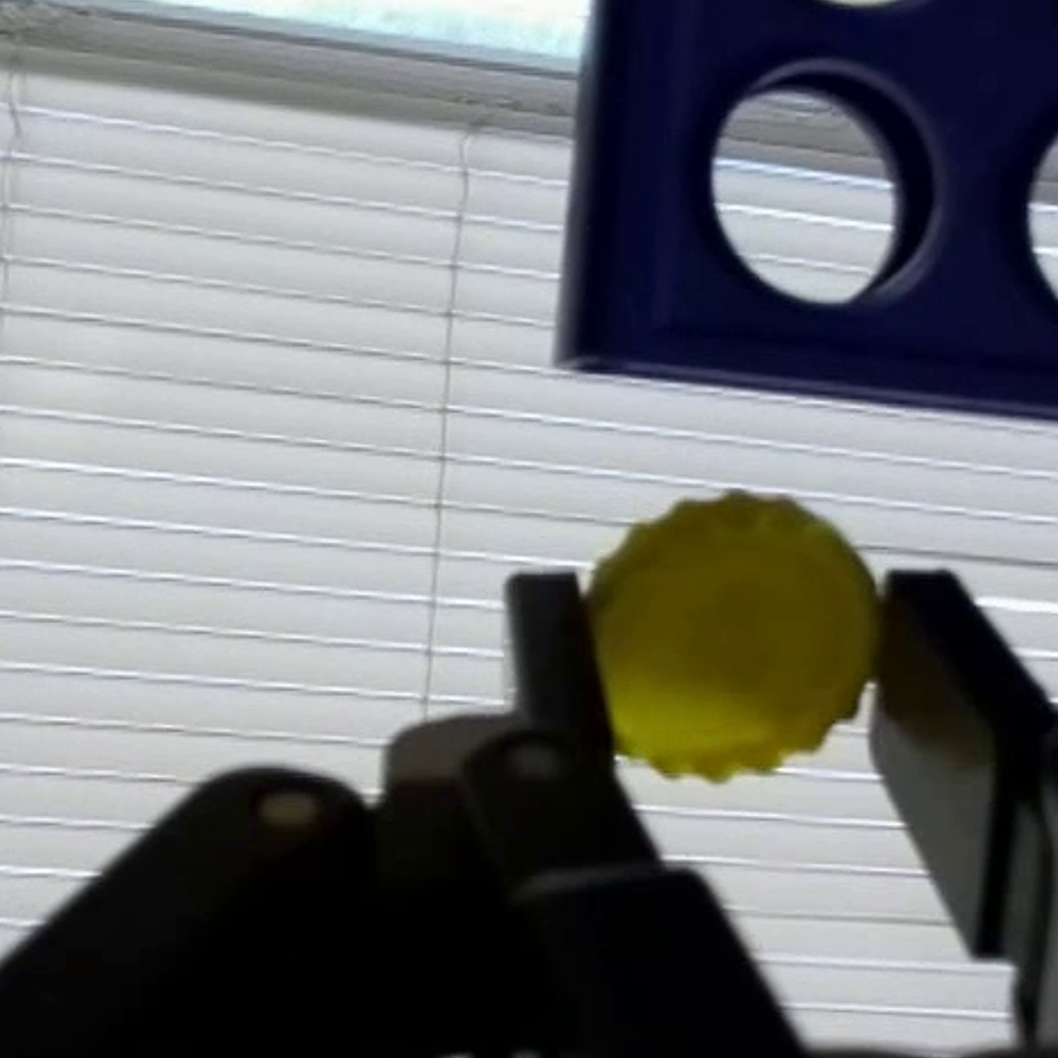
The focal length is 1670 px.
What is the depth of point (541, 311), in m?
0.73
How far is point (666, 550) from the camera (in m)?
0.16
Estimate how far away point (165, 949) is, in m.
0.10
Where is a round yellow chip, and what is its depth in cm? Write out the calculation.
Position in the image: (730, 600)
Edge pixels: (707, 499), (768, 766)
Span in pixels = √((768 − 707)² + (766 − 499)²) = 274 px
True span ≈ 2.7 cm
Depth = focal length × true span / span in pixels = 1670 × 2.7 / 274 = 16.5 cm
